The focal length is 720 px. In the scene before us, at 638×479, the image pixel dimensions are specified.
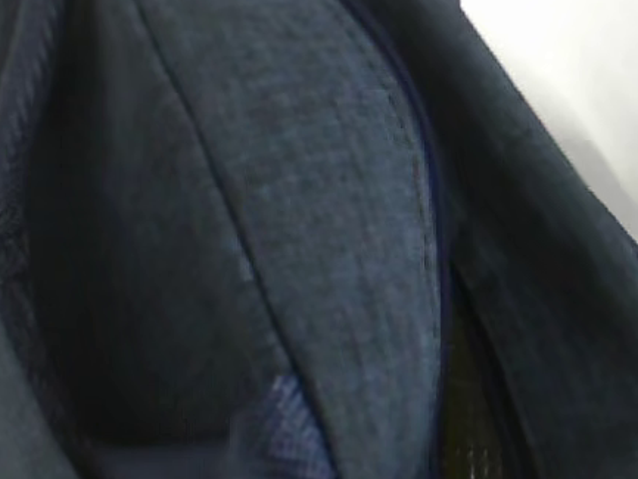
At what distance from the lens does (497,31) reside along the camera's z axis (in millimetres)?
490

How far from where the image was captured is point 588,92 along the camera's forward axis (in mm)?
491

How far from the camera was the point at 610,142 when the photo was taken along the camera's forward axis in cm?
47.5

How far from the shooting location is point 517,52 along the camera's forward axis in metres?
0.486

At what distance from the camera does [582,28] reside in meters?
0.523

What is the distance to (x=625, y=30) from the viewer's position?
540 millimetres

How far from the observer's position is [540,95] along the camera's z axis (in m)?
0.474
